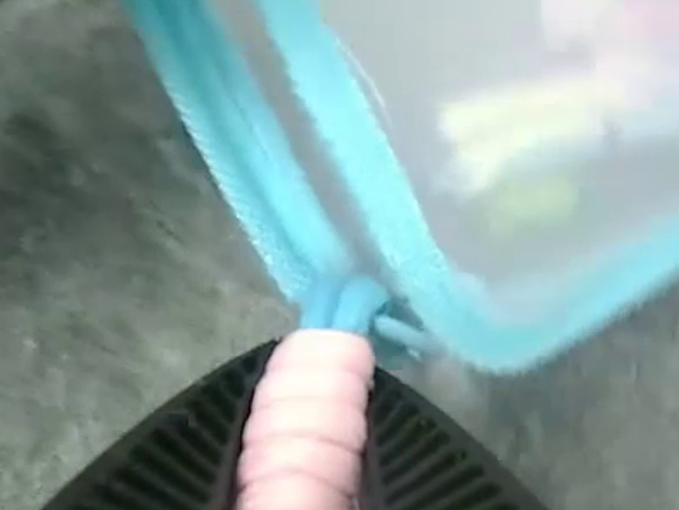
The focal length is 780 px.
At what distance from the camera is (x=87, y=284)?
226 mm

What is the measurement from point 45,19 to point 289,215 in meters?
0.120

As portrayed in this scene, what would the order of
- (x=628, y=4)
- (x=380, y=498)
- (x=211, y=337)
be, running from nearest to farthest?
(x=380, y=498), (x=211, y=337), (x=628, y=4)

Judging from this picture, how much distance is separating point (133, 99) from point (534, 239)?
0.132 meters

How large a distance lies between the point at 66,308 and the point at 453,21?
6.01 inches

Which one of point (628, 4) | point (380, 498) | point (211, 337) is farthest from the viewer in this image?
point (628, 4)

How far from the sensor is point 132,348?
0.226 m

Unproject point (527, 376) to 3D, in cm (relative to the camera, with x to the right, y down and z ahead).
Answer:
(6.0, 3.9, 24.9)

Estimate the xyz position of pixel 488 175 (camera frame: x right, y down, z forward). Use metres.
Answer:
(0.048, -0.026, 0.250)

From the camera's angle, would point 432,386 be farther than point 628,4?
No

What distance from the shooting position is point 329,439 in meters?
0.113

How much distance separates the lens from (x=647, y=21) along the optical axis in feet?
0.931

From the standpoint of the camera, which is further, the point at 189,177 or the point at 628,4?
the point at 628,4

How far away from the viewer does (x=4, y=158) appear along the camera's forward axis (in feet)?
0.748

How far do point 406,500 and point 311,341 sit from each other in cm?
3.7

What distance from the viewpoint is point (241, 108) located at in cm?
17.1

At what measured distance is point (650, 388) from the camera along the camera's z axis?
0.257m

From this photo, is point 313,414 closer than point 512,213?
Yes

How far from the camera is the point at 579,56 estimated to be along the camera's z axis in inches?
10.74

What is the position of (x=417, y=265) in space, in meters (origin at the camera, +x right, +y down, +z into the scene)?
(0.016, 0.002, 0.159)

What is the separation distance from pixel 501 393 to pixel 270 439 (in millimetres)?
148

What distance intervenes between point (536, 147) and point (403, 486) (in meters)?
0.178

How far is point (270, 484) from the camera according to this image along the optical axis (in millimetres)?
106
